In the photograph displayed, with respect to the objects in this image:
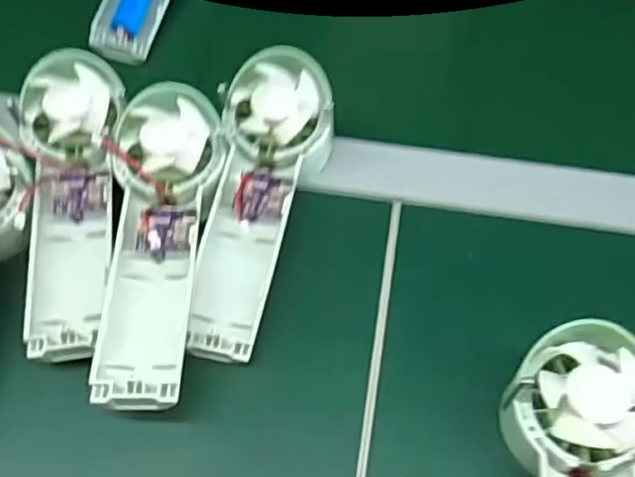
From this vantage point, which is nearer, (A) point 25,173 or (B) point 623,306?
(A) point 25,173

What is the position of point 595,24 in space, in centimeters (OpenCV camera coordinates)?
(86.4, -66.4, 201.3)

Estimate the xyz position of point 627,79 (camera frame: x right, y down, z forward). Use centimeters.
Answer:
(97.1, -49.9, 203.1)

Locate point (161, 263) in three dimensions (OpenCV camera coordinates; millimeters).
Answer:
(-82, 13, 345)

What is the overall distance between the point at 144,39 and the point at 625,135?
82.26 inches

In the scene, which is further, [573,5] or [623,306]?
[573,5]

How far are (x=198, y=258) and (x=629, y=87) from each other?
2.037 meters

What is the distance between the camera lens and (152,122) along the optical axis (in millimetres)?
362

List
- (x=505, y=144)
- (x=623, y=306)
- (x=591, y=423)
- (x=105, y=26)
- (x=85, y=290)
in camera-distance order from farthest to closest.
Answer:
1. (x=505, y=144)
2. (x=623, y=306)
3. (x=105, y=26)
4. (x=85, y=290)
5. (x=591, y=423)

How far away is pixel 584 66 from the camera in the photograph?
216.0 cm

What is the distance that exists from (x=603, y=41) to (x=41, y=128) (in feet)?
6.606

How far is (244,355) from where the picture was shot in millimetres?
326

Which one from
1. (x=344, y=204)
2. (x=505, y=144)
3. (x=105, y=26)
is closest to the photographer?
(x=344, y=204)

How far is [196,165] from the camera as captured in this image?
0.359 metres

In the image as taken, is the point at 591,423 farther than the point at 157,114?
No

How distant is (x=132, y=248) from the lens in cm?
34.4

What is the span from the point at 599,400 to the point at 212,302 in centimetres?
19.4

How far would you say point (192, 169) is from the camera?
358 millimetres

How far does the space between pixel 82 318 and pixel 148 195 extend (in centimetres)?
7.5

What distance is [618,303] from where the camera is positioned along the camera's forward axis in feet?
1.999

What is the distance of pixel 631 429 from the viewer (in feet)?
0.897

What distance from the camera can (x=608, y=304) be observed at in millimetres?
615
